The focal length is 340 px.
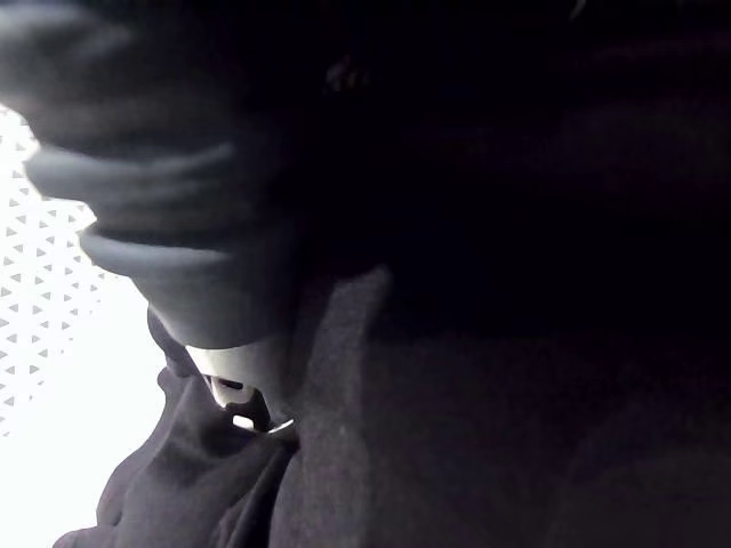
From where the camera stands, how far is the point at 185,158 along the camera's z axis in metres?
0.056

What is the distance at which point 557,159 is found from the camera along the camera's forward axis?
88mm

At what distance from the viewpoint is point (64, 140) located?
6.2cm

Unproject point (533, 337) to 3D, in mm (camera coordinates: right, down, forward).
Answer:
(30, 8, 58)

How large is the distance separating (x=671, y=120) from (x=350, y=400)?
0.274 ft

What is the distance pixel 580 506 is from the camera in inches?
2.17

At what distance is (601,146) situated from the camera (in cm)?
8.1

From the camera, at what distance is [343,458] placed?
0.072 metres

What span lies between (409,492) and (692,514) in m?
0.049

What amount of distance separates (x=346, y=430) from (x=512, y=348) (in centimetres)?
3.6

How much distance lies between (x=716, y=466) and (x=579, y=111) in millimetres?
77

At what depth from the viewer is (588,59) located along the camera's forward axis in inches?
3.13

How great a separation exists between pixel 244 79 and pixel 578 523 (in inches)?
3.51

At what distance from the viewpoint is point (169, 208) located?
6.8 centimetres

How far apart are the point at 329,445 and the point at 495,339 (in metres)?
0.041

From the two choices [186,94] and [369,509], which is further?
[369,509]

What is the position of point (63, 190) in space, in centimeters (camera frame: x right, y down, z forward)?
(-6.0, -2.0, 7.1)

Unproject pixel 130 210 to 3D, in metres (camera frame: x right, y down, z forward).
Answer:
(-0.046, -0.016, 0.071)

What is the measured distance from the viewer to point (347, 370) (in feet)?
0.240

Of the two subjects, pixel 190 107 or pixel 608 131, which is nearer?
pixel 190 107

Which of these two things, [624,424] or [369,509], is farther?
[369,509]
